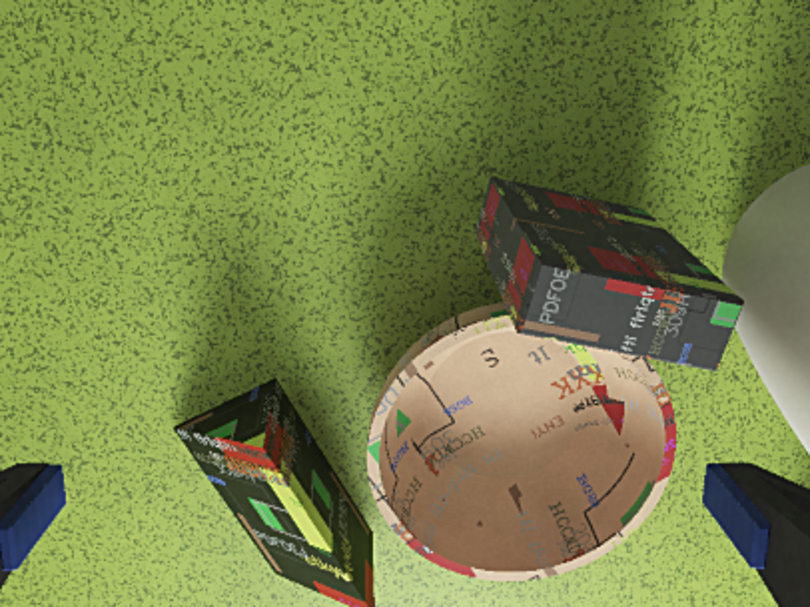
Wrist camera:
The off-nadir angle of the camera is 22 deg.
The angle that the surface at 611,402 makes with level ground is 45 deg.
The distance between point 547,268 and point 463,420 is 114 mm.
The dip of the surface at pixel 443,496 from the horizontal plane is 50 deg.
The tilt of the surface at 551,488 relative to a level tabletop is 44 deg.
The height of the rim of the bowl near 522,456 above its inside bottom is 32 mm.
